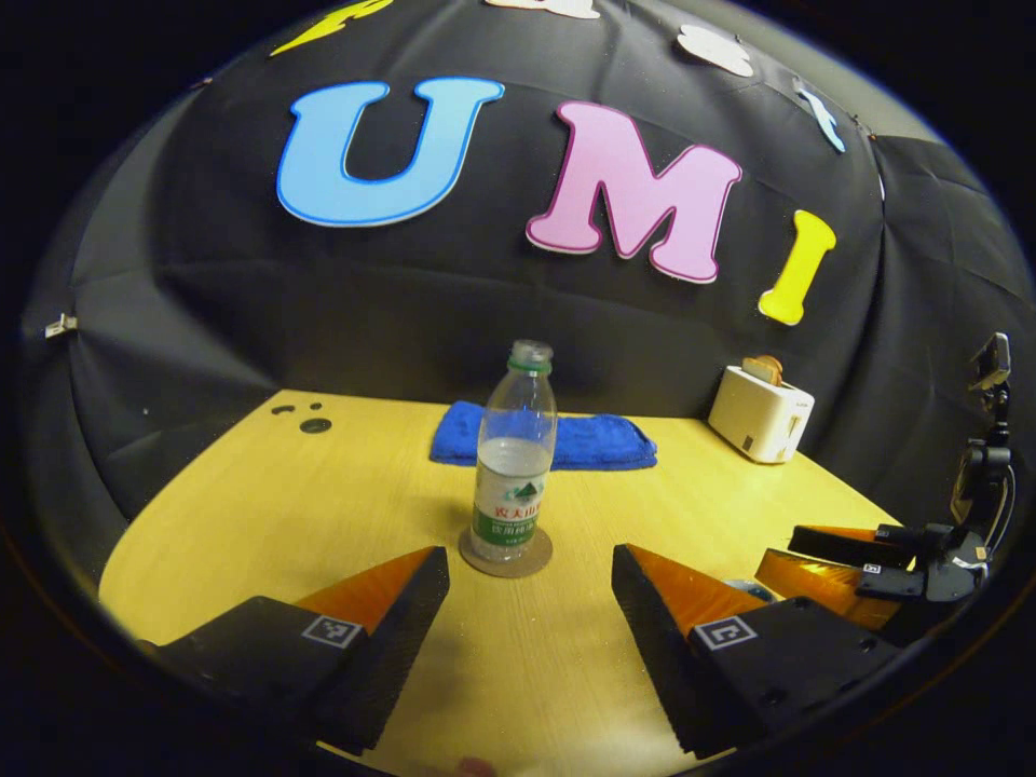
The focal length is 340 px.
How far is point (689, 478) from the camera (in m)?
0.496
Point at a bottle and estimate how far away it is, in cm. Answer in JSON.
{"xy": [516, 444], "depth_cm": 25.2}
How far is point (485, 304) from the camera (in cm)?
53.4
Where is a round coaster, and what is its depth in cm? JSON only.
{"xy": [520, 568], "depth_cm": 30.3}
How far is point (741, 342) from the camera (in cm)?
62.1
